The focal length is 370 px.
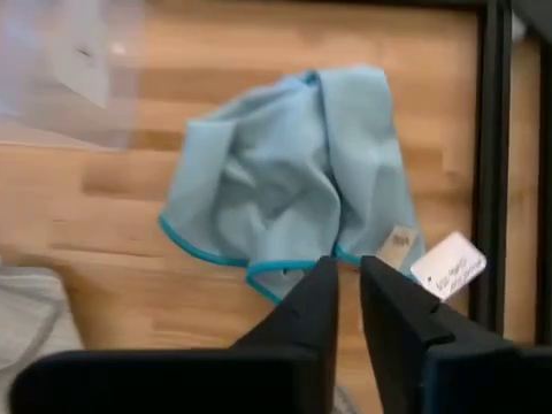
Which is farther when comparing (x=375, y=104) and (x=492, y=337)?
(x=375, y=104)

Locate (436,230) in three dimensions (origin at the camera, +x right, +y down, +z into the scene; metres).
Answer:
(0.134, 0.020, 0.299)

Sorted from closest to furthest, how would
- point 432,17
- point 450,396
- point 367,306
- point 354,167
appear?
point 450,396
point 367,306
point 354,167
point 432,17

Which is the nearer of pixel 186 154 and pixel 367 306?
pixel 367 306

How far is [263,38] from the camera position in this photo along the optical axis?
0.332 m

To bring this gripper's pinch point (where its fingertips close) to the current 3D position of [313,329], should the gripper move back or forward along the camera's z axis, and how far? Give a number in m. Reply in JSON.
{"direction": "back", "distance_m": 0.044}

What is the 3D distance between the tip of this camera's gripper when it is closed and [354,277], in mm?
205

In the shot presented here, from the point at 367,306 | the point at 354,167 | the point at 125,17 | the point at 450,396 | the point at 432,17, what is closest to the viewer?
the point at 450,396

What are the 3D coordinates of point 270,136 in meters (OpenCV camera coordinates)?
(-0.003, -0.053, 0.282)

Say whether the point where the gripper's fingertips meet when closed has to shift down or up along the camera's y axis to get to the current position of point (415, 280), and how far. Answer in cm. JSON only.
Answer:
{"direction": "down", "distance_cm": 3.9}

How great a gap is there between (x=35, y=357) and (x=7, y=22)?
29.2cm

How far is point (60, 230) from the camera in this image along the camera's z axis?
1.109 ft

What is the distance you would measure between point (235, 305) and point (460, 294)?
0.186 meters

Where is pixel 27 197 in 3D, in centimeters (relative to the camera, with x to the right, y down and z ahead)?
(-21.3, -0.8, 34.4)

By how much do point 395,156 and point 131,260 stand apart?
233mm

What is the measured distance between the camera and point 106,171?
0.338 m

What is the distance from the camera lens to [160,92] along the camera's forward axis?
33.9 centimetres

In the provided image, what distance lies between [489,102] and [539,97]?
4.4 centimetres

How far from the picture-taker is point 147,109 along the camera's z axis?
0.338 metres

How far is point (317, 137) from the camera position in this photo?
0.276 m

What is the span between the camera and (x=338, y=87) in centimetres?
27.8

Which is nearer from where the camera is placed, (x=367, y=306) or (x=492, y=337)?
(x=492, y=337)

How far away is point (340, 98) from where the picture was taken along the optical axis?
0.277 m

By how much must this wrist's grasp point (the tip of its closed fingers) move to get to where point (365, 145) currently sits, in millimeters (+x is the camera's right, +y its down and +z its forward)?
(45, -65, 170)

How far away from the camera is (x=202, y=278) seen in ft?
1.047

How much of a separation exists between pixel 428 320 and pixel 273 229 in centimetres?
22.5

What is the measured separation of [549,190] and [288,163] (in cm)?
20.9
